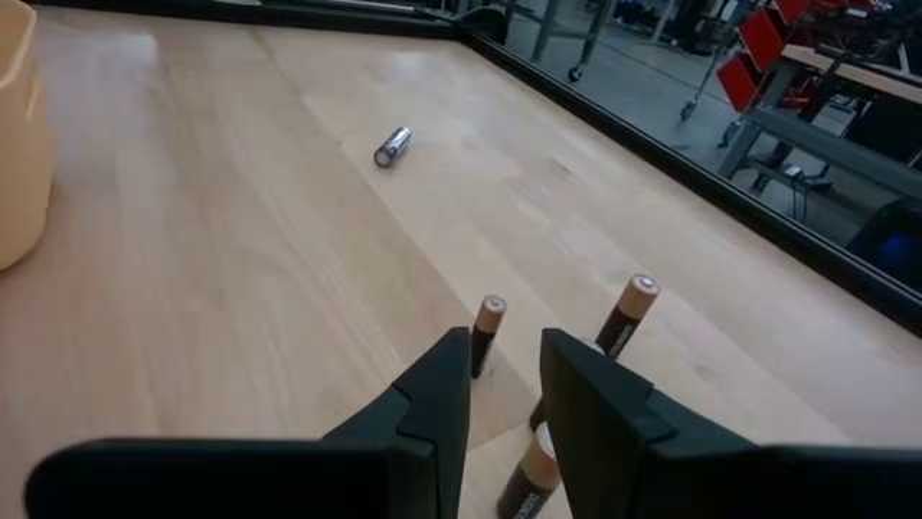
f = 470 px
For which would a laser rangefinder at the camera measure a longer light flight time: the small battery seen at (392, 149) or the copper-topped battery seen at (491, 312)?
the small battery
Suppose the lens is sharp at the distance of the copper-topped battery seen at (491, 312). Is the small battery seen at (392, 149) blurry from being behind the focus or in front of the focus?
behind the focus
